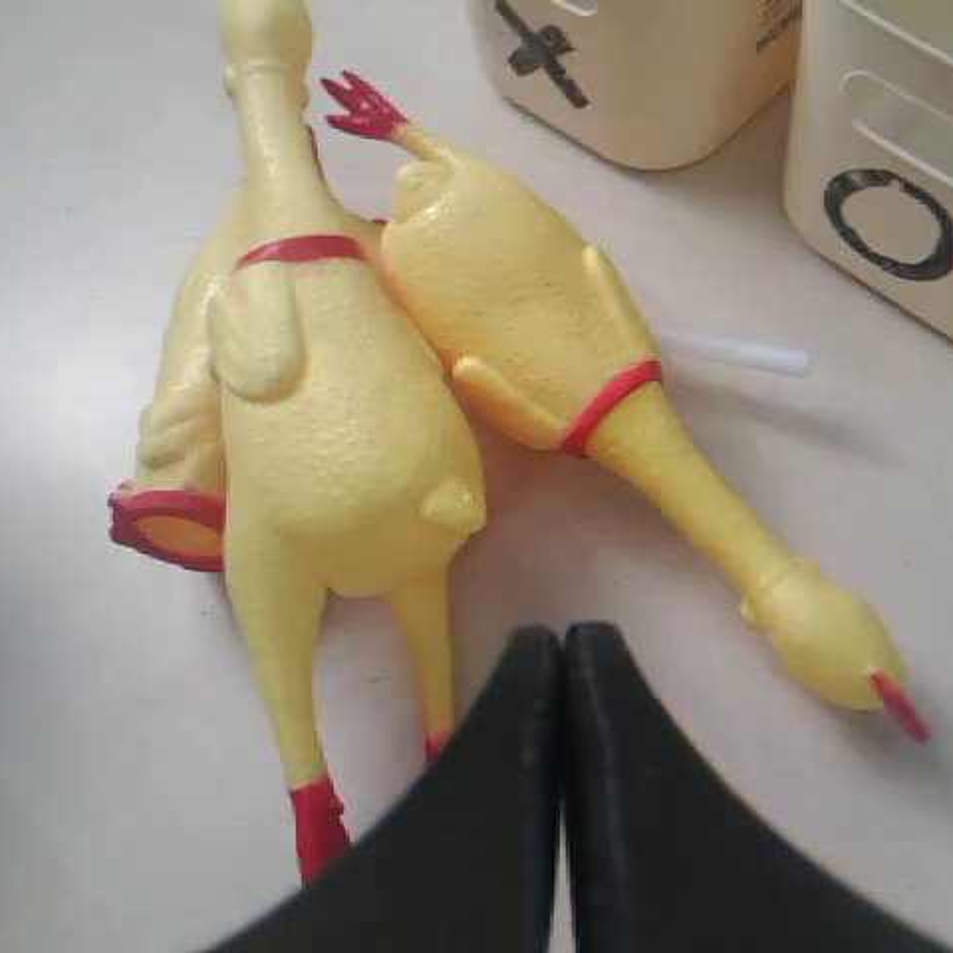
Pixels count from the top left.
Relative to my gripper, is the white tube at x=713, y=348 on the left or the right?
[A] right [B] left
A

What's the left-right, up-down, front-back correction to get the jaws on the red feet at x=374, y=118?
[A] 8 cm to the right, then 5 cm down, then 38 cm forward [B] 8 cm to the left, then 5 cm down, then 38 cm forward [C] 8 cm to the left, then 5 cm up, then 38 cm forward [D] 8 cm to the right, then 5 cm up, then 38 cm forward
C

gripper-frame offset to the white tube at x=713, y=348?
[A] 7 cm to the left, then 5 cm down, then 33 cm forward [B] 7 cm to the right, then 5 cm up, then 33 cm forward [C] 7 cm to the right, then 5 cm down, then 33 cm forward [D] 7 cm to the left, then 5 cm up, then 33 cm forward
C

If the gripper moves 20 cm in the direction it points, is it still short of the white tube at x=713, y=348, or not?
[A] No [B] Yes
B

